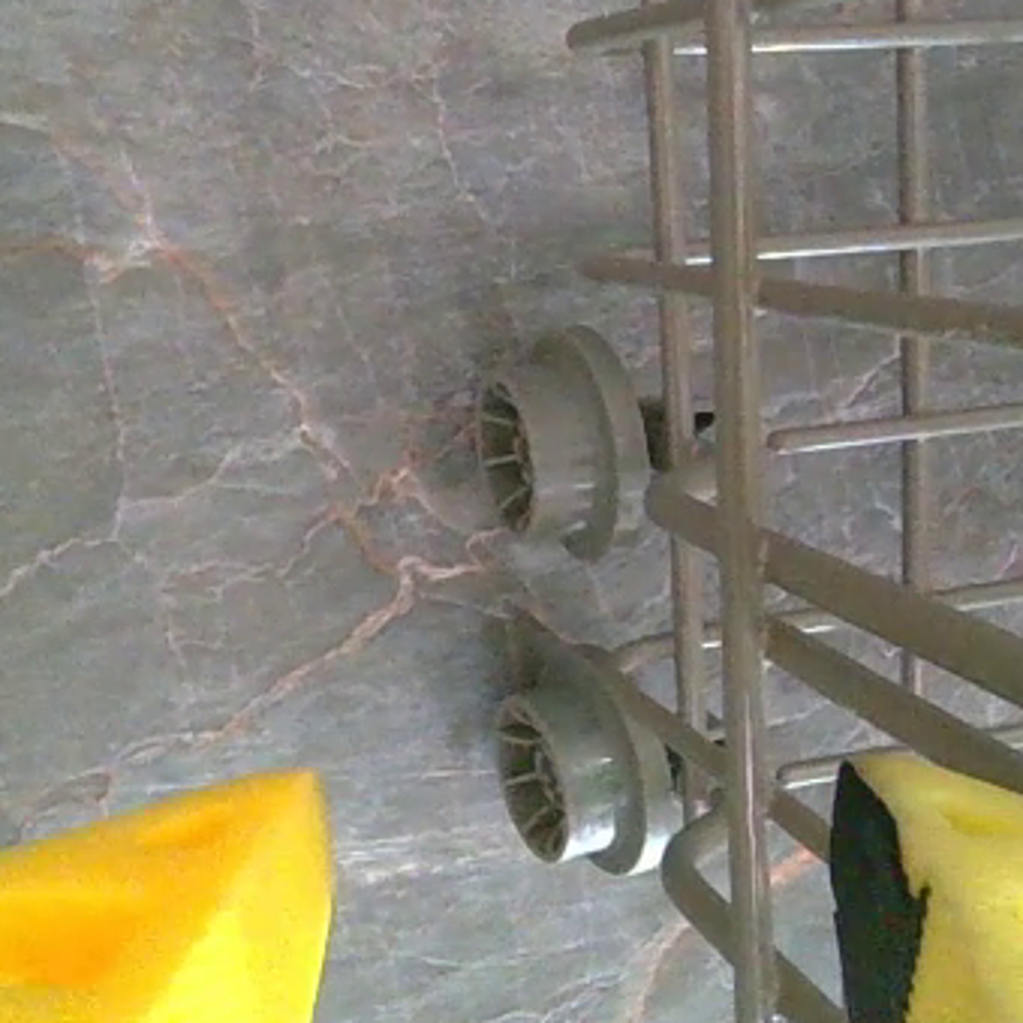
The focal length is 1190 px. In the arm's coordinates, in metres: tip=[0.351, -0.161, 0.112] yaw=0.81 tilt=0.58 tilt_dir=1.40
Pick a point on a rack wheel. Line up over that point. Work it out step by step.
Rack wheel: at (561, 425)
Going straight down, the gripper lands at: (268, 534)
Offset right in the picture ≈ 0.034 m
Offset up in the picture ≈ 0.019 m
Picture right, in the arm's axes = (cos(yaw), sin(yaw)) = (cos(0.81), sin(0.81)) = (0.689, 0.724)
Picture up, in the arm's axes = (-sin(yaw), cos(yaw)) = (-0.724, 0.689)
Move = offset right * picture right + offset up * picture up = 0.034 * (0.689, 0.724) + 0.019 * (-0.724, 0.689) = (0.010, 0.038) m
Goal = tip + move = (0.351, -0.161) + (0.010, 0.038) = (0.361, -0.123) m
Distance to move = sqrt(0.010^2 + 0.038^2) = 0.039 m
Lined up before the move (within 0.02 m)? 0.039 >= 0.02, so no
